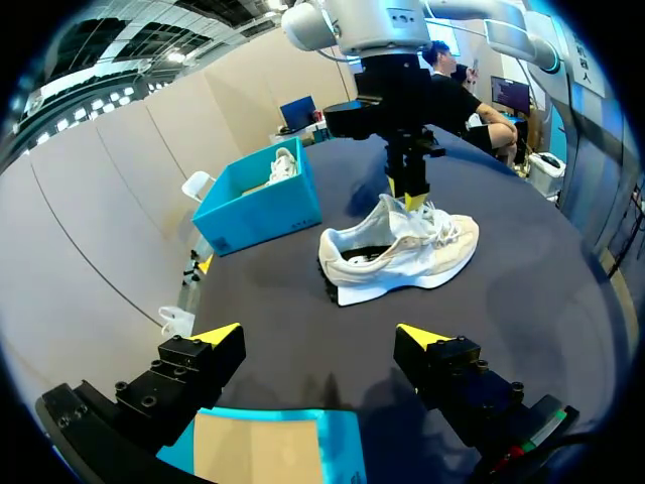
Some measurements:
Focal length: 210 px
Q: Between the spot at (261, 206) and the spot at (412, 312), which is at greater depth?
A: the spot at (261, 206)
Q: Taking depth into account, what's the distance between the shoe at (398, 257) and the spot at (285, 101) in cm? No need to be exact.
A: ~241 centimetres
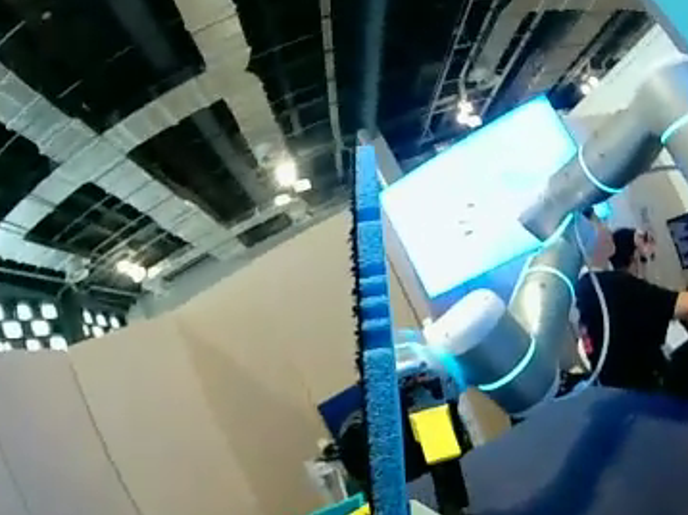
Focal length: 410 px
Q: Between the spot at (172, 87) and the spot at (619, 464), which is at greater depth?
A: the spot at (172, 87)
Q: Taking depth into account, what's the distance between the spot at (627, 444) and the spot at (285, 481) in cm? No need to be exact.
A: ~231 centimetres
